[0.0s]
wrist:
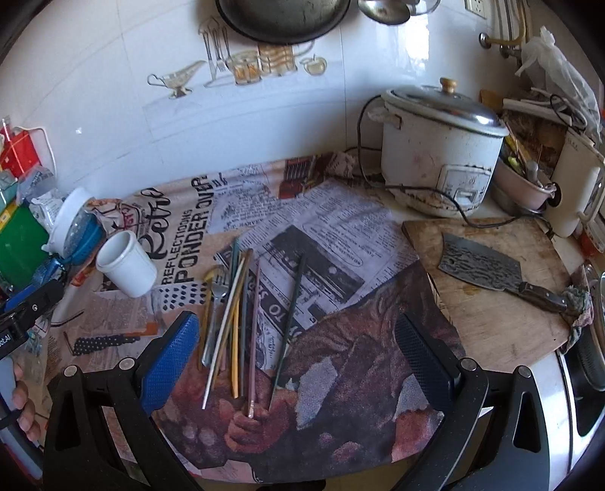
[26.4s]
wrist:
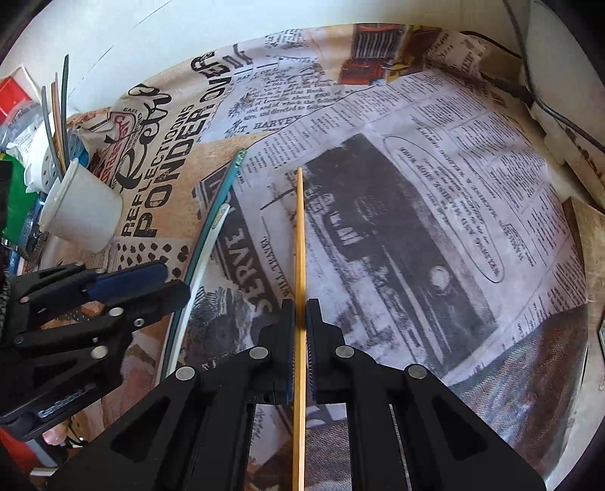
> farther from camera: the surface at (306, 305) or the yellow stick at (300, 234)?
yellow stick at (300, 234)
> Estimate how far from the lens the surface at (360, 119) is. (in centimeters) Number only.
17.2
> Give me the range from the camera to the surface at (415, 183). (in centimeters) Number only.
13.9
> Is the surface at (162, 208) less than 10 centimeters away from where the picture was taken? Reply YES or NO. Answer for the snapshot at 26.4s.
NO
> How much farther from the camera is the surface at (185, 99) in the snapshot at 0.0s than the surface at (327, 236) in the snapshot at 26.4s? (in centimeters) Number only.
23.2
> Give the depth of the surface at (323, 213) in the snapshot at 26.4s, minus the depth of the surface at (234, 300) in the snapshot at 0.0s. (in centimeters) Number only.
-17.0
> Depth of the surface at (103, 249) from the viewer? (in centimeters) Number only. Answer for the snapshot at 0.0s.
31.2
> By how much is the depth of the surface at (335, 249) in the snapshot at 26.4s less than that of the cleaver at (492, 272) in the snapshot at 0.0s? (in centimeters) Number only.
12.9
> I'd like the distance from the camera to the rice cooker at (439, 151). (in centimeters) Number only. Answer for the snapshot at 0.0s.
28.7
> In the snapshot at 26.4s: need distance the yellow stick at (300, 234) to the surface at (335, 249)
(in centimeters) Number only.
2.3
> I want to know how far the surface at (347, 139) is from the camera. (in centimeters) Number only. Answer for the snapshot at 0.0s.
49.3
